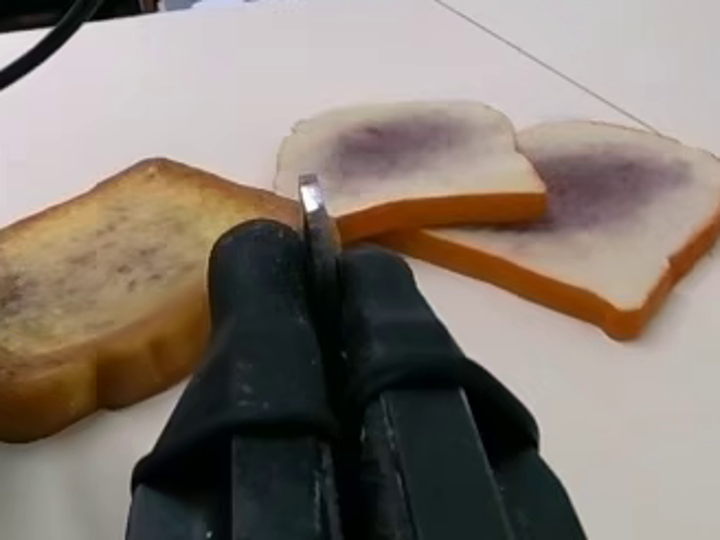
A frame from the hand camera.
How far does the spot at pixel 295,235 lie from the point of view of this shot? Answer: 9.8 cm
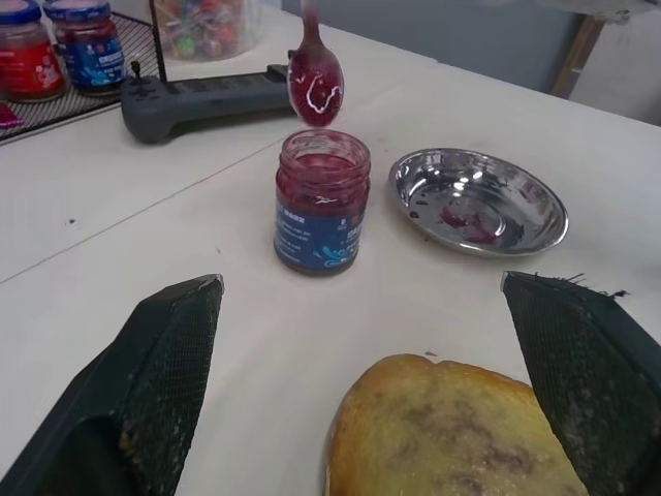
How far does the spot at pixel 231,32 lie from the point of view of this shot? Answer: 56.2 cm
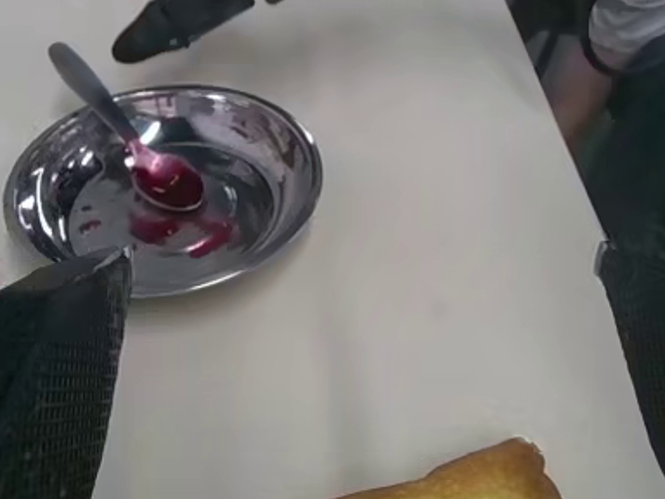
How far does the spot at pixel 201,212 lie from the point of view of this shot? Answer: 32.1 cm
